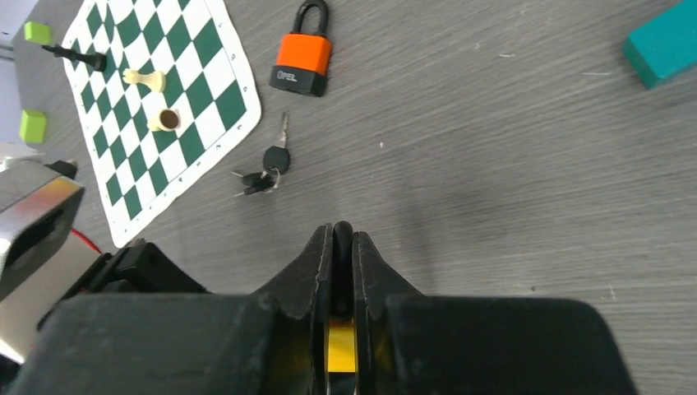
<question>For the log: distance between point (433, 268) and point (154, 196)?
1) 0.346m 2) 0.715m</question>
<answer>1</answer>
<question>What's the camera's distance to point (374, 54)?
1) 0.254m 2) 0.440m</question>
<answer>1</answer>
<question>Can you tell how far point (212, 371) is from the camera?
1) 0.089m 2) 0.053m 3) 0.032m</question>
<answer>3</answer>
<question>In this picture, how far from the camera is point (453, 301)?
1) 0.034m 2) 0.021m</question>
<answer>1</answer>
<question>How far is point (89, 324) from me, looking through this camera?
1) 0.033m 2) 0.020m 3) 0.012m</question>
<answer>1</answer>
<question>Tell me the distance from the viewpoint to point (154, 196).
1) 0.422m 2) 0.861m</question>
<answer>1</answer>
